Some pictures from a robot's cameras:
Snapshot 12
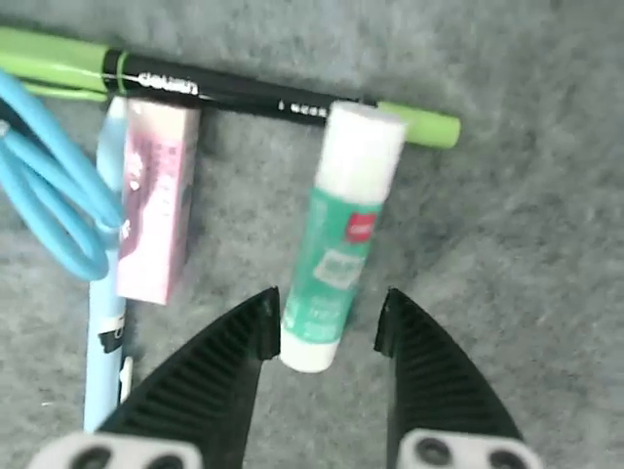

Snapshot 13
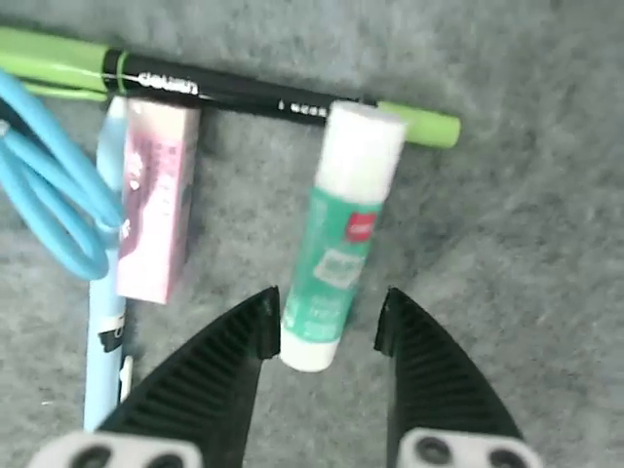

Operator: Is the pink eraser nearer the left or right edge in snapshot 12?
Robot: Left.
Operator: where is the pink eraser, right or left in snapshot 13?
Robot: Left.
